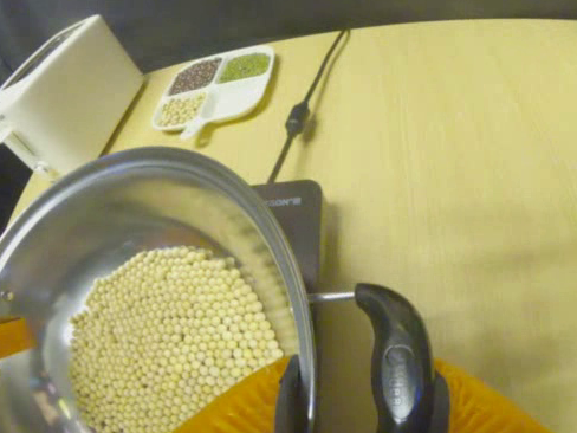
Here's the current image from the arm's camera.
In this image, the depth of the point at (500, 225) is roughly 0.265 m.
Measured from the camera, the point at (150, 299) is 0.237 m away.
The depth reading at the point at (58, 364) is 0.222 m.
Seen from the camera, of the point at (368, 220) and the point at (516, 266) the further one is the point at (368, 220).
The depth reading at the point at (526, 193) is 0.270 m.
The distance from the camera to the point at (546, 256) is 0.238 m.
